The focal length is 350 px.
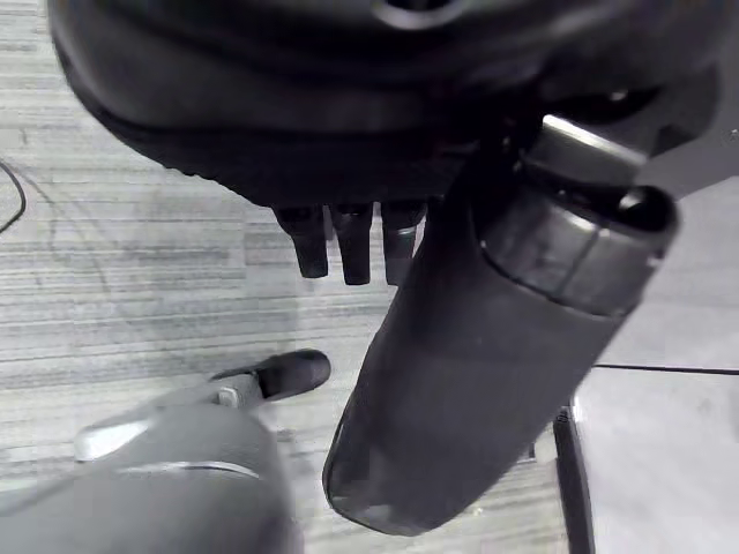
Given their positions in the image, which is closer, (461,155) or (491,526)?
(461,155)

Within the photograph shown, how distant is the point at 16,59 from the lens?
51.8cm

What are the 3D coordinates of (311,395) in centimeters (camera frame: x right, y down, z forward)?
(-12.5, 17.0, 58.0)

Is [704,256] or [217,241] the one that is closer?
[704,256]

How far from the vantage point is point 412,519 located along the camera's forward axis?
0.322 feet

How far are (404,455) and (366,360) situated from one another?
23mm

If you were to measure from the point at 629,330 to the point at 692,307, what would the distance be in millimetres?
96

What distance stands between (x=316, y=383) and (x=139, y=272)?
1.205 feet

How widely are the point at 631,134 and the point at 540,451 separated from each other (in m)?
0.763

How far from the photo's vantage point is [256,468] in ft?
0.603

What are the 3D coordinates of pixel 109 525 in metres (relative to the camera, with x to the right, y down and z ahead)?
(-0.096, 0.081, 0.120)

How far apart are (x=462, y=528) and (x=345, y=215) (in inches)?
26.65

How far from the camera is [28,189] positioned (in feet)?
1.931

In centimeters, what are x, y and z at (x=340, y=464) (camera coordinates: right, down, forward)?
(-1.4, 5.0, 10.3)

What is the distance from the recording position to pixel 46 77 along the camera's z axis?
0.540 m

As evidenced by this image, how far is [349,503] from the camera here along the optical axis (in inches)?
4.14

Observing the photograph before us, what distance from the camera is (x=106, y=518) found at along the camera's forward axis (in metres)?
0.124

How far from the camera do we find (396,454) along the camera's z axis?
0.265 feet

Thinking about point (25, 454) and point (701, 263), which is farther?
point (25, 454)

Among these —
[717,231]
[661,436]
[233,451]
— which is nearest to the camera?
[233,451]

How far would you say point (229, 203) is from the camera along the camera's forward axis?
0.623 metres

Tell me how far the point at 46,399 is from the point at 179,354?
0.206 m

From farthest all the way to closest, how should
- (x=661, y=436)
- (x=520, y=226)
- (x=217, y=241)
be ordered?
(x=217, y=241)
(x=661, y=436)
(x=520, y=226)
